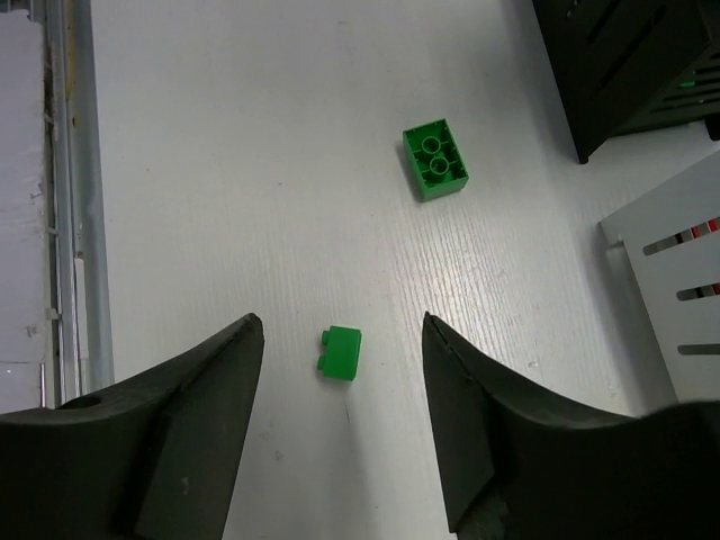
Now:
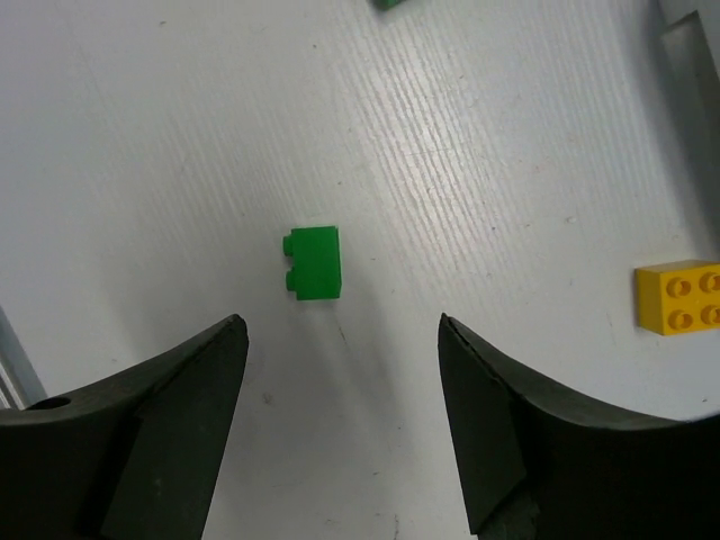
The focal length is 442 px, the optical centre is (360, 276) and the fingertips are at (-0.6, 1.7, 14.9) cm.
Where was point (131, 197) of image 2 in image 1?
[225, 284]
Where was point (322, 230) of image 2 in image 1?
[351, 330]
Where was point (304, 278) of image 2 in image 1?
[331, 361]
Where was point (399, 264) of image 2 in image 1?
[401, 371]
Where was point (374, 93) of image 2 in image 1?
[404, 251]
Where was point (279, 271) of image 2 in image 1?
[313, 357]
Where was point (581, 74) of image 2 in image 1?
[548, 265]
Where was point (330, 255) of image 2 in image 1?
[353, 350]
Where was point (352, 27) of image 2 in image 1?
[398, 208]
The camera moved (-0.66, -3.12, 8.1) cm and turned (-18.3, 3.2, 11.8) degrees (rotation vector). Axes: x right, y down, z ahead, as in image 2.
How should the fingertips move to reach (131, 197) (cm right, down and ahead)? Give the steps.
Match in image 1: (225, 284)
Lens distortion: small
Corrected for the turn = (225, 284) rotated by (18.3, -3.2, -11.8) degrees = (182, 171)
Shift in x = 182 - 131 = 51 px
Pixels from centre = 182 - 360 = -178 px
Depth = (focal length × move right - pixels from centre × move ahead) / shift = (442 × (-0.66) - (-178) × 8.1) / 51 = (-291.72 - (-1441.8)) / 51 = 1150.08 / 51 = 22.6 cm
Right of the camera ≈ -11.9 cm
Down from the camera ≈ -4.1 cm
Offset = (right, down, depth) - fingertips = (-11.9, -4.1, 22.6) - (-0.6, 1.7, 14.9) = (-11.3, -5.8, 7.7) cm
Is that point where the fingertips would close? no
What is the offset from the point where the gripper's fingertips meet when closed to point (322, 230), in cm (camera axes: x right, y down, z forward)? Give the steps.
Match in image 1: (351, 330)
Lens distortion: small
Corrected for the turn = (351, 330) rotated by (18.3, -3.2, -11.8) degrees = (323, 192)
Shift in y = 192 - 230 = -38 px
Pixels from centre = 192 - 276 = -84 px
Depth = (focal length × move down - pixels from centre × move ahead) / shift = (442 × (-3.12) - (-84) × 8.1) / (-38) = (-1379.04 - (-680.4)) / (-38) = -698.64 / (-38) = 18.4 cm
Right of the camera = (x - centre x) × depth / focal length = (322 - 360) × 18.4 / 442 = -1.6 cm
Down from the camera = (y - centre y) × depth / focal length = (230 - 276) × 18.4 / 442 = -1.9 cm
Offset = (right, down, depth) - fingertips = (-1.6, -1.9, 18.4) - (-0.6, 1.7, 14.9) = (-1.0, -3.6, 3.5) cm
Is that point where the fingertips would close? no
